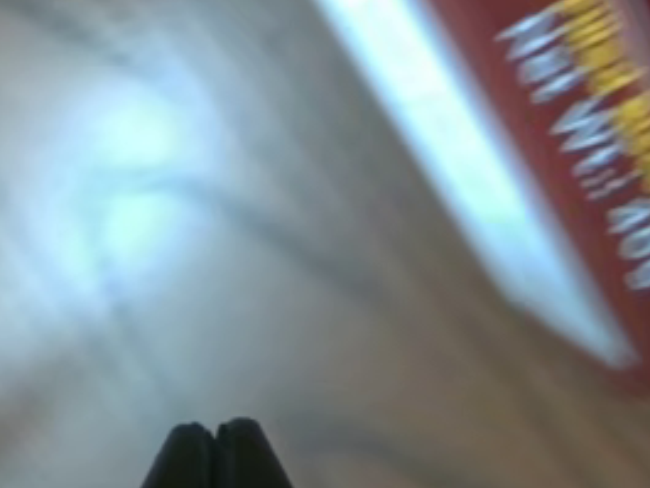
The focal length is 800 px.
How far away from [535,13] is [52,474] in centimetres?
24.3

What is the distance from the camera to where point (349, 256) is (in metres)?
0.223

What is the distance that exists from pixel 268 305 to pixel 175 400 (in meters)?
0.046

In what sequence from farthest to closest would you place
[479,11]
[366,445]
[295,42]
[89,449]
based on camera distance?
[89,449] → [366,445] → [295,42] → [479,11]

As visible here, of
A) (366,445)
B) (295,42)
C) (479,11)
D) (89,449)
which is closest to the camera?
(479,11)

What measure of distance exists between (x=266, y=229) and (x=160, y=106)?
0.156 ft

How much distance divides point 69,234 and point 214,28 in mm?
81

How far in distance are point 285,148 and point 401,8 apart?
0.473ft

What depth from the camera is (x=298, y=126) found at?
219 millimetres

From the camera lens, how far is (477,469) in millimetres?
227

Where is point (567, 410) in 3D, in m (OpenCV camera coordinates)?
(0.060, 0.042, 0.217)

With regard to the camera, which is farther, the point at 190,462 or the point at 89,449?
the point at 89,449

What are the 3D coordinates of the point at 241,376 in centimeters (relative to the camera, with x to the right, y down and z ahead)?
(-2.6, 3.9, 24.0)

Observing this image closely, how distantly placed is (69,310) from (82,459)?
5.2 cm

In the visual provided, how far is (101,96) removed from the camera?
0.232 m

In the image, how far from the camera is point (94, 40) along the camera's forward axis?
229 millimetres

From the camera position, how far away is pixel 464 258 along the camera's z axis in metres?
0.215

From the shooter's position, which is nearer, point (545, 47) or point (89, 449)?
point (545, 47)

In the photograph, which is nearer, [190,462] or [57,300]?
[190,462]

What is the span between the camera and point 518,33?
0.255 feet

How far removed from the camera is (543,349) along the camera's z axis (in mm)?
215

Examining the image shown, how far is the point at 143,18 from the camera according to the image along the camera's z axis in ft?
0.733

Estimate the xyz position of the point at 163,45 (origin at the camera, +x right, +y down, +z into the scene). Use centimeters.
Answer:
(-4.7, -5.8, 22.4)
